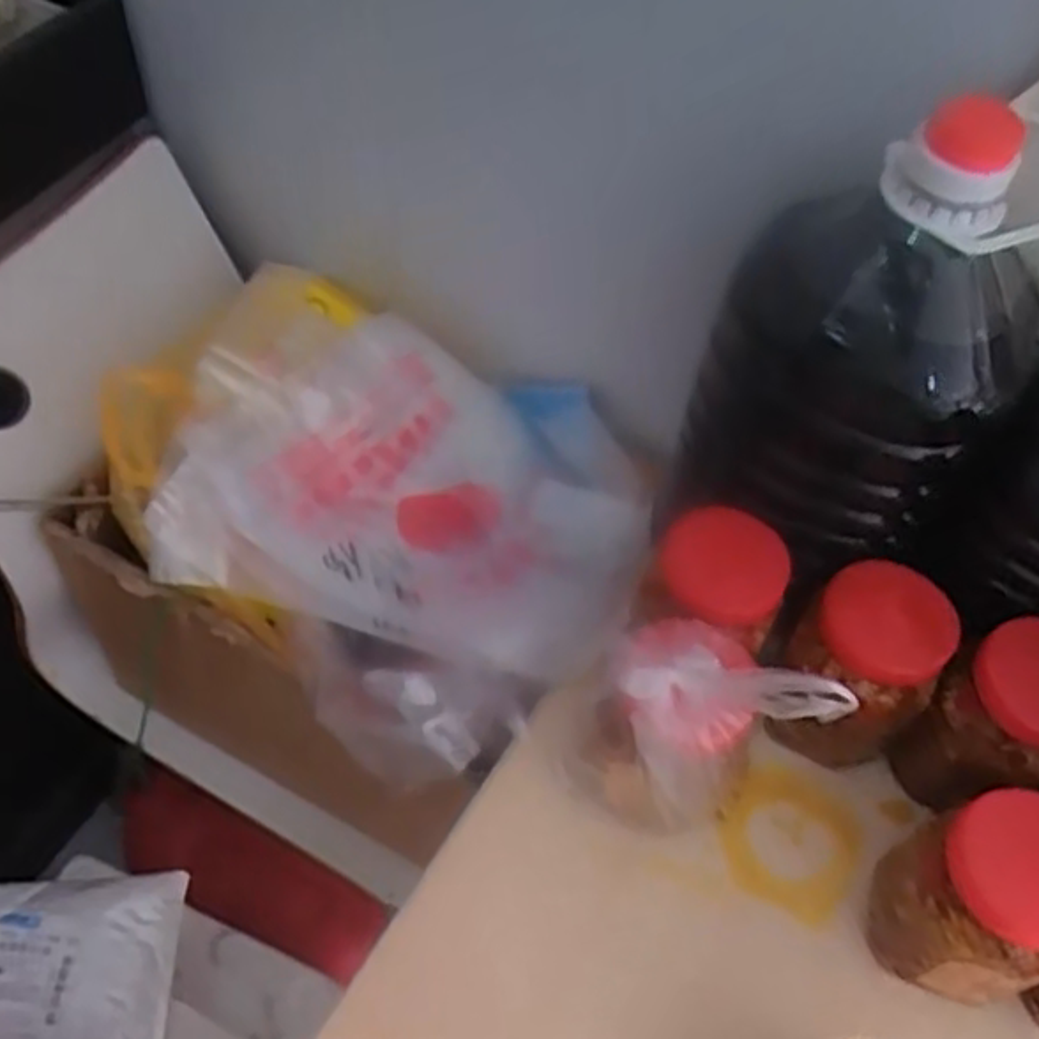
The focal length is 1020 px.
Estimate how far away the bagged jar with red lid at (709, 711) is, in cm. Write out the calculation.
Endpoints: (636, 628), (840, 719)
True size ~ 11.8 cm
Apparent size = sqrt((840 - 636)**2 + (719 - 628)**2) = 223 px
Distance = focal length * true size / apparent size = 1020 * 11.8 / 223 = 54.0 cm
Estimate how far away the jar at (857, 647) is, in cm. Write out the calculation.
Endpoints: (913, 569), (811, 759)
True size ~ 12.4 cm
Apparent size = sqrt((913 - 811)**2 + (759 - 569)**2) = 216 px
Distance = focal length * true size / apparent size = 1020 * 12.4 / 216 = 58.6 cm
